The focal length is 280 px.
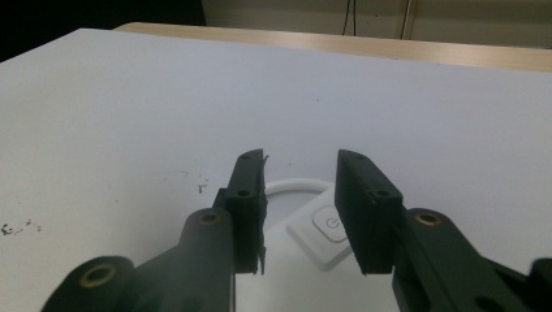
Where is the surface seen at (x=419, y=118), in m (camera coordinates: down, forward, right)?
(-0.029, 0.221, 0.113)

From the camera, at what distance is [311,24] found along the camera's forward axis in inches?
54.73

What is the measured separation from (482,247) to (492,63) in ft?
0.813

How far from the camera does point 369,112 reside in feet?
0.768

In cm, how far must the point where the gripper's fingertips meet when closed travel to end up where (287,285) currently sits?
4.6

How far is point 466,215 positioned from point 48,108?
39.6 cm

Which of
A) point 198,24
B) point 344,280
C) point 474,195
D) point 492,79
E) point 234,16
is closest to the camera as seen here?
point 344,280

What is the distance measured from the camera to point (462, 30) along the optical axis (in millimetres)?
1138

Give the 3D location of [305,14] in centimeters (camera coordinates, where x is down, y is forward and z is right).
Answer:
(-68.8, 137.6, 14.5)

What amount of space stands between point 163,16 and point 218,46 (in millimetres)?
888

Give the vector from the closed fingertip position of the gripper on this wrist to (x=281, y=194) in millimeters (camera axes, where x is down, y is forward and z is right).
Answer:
(18, 67, -5)

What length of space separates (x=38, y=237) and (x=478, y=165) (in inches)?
11.16

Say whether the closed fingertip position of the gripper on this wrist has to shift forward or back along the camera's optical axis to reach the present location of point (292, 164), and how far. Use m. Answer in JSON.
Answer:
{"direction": "forward", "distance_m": 0.088}

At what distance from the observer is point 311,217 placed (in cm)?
13.4

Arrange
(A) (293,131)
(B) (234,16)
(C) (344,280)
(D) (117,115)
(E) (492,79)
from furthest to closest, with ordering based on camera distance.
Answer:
(B) (234,16)
(D) (117,115)
(E) (492,79)
(A) (293,131)
(C) (344,280)

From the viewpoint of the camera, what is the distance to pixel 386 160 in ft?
0.632

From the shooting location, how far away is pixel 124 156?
22.9cm

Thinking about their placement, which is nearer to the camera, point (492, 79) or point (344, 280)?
point (344, 280)

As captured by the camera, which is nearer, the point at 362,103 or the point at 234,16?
the point at 362,103

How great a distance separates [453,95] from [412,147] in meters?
0.082

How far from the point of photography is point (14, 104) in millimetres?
324

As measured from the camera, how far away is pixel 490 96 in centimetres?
23.2

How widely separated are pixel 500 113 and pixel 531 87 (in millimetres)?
53

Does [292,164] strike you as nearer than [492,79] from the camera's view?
Yes

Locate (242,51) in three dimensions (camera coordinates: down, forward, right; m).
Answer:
(-0.133, 0.359, -0.042)

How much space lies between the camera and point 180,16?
116.3cm

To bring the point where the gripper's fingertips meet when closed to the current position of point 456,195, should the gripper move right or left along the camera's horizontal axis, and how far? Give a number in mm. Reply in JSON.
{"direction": "right", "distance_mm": 98}
